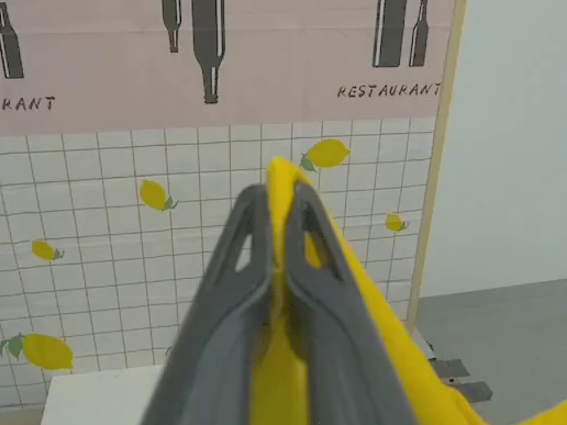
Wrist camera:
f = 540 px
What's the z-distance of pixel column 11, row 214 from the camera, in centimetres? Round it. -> 79 centimetres
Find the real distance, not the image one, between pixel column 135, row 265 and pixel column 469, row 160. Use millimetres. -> 712 millimetres
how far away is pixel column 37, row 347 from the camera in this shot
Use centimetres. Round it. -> 92 centimetres
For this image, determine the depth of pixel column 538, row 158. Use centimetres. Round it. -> 118 centimetres
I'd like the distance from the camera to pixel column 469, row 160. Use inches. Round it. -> 45 inches
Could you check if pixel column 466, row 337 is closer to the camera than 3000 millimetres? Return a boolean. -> true
